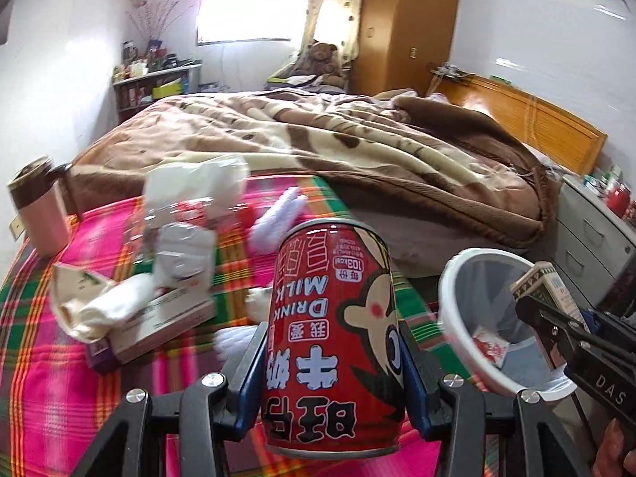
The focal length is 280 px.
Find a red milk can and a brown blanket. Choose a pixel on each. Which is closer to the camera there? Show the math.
Red milk can: pixel (331, 342), depth ≈ 8.0 cm
Brown blanket: pixel (380, 150), depth ≈ 68.5 cm
Depths: 8.0 < 68.5
Closer: red milk can
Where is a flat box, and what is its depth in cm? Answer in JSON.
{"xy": [162, 325], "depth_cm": 19.3}
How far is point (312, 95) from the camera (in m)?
1.398
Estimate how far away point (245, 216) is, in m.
0.298
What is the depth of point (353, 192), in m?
0.521
